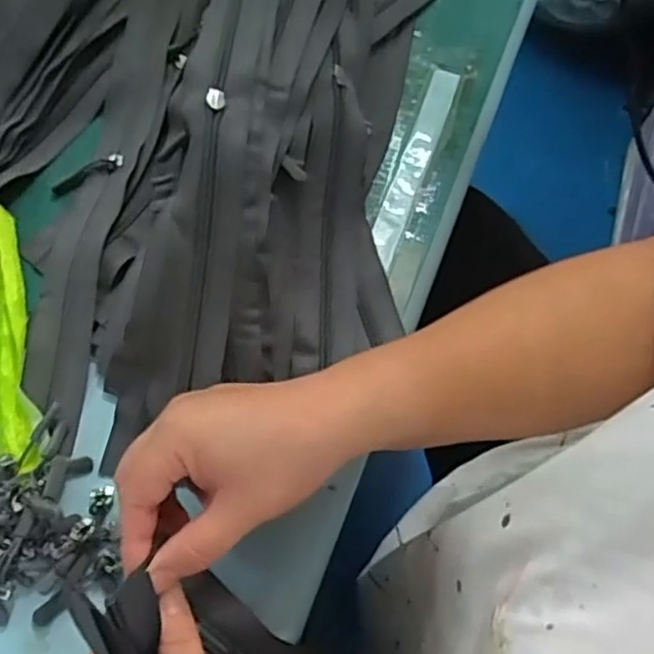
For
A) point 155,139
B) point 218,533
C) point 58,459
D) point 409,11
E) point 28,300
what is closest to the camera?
point 218,533

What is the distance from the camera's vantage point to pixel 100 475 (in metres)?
0.367

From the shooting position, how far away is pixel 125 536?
301 millimetres

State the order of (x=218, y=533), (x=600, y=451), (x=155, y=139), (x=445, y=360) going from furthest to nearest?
(x=155, y=139) → (x=445, y=360) → (x=218, y=533) → (x=600, y=451)

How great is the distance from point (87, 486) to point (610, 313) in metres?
0.291

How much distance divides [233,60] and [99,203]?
12.4cm

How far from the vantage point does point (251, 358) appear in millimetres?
373

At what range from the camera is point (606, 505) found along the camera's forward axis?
0.247m

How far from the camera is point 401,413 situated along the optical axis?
0.321 metres

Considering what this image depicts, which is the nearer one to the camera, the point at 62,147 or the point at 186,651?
the point at 186,651

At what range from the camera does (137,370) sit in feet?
1.222

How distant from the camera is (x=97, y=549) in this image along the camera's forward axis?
13.55 inches

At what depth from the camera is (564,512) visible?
0.260 meters

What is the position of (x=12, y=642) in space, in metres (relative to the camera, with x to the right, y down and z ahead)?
(-0.162, 0.163, 0.330)

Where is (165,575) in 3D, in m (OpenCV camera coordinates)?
(-0.074, 0.114, 0.298)

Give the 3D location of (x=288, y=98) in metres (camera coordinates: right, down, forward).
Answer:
(-0.023, -0.135, 0.397)

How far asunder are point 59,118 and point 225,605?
0.342 metres

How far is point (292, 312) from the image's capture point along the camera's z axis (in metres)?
0.395

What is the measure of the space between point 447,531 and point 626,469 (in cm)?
12.5

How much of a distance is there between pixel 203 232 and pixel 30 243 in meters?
0.134

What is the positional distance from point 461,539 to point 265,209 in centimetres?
20.2

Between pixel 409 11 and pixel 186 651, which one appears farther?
pixel 409 11

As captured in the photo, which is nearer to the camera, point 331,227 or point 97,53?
point 331,227
